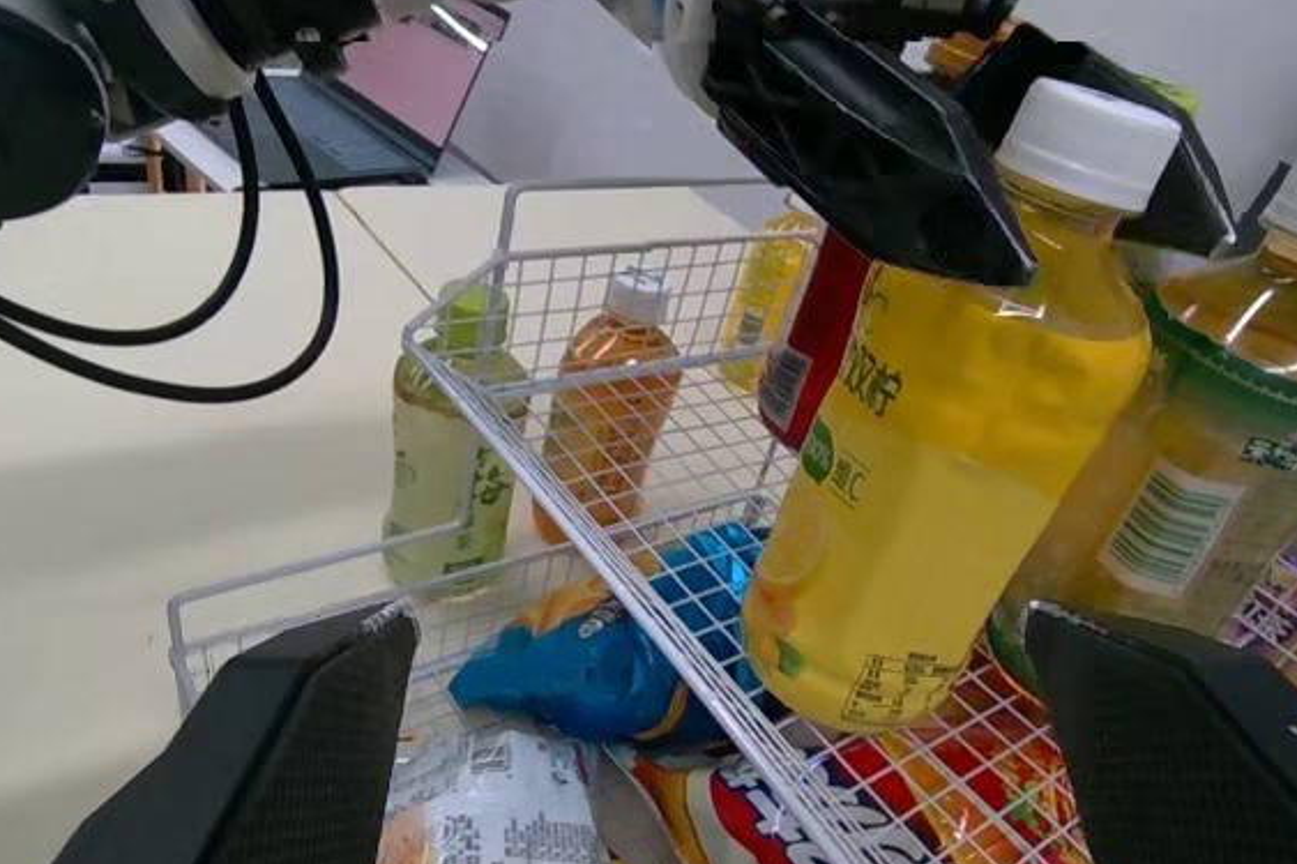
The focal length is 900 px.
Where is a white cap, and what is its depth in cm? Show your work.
Location: (1083, 141)
Opposite edges: (1017, 115), (1160, 172)
Size in the image = sqrt((1160 - 1017)**2 + (172 - 115)**2) = 154 px
Actual size ~ 2.8 cm
Depth = focal length * actual size / size in the image = 900 * 2.8 / 154 = 16.4 cm
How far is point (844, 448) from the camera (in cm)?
20.8
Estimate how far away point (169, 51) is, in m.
0.236
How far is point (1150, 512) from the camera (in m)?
0.233
